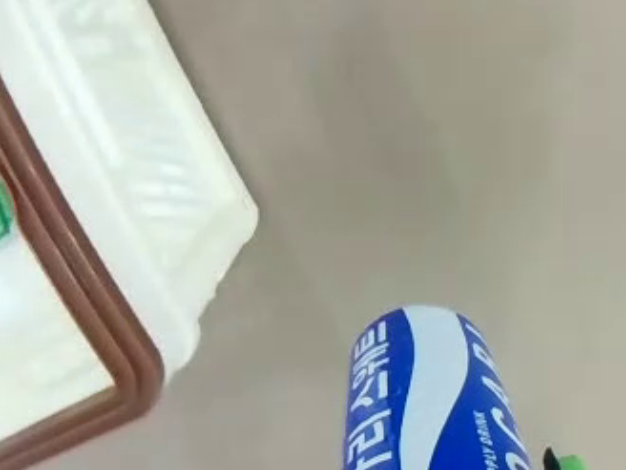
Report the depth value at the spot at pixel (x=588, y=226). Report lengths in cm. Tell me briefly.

The spot at pixel (x=588, y=226) is at a depth of 39.2 centimeters.

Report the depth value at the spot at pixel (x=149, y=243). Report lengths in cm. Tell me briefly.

The spot at pixel (x=149, y=243) is at a depth of 24.0 centimeters.

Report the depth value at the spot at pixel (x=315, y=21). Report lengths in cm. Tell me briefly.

The spot at pixel (x=315, y=21) is at a depth of 37.4 centimeters.

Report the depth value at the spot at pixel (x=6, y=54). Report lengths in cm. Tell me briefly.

The spot at pixel (x=6, y=54) is at a depth of 20.1 centimeters.

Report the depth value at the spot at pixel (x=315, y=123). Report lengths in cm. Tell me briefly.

The spot at pixel (x=315, y=123) is at a depth of 39.1 centimeters.

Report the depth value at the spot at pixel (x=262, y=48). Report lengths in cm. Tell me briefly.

The spot at pixel (x=262, y=48) is at a depth of 38.2 centimeters.

